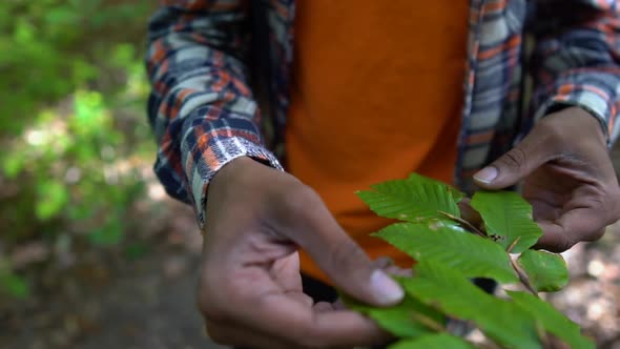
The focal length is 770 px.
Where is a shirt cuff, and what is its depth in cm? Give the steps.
Position in the image: (217, 163)
Edges: (188, 188), (252, 142)
Apparent size = √((252 − 188)² + (188 − 142)²) = 79 px
Actual size ≈ 6.7 cm
Distance from the camera = focal length × actual size ÷ apparent size = 770 × 6.7 ÷ 79 = 65.3 cm
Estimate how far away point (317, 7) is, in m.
0.784
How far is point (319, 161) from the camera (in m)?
0.853
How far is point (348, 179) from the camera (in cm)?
84.4
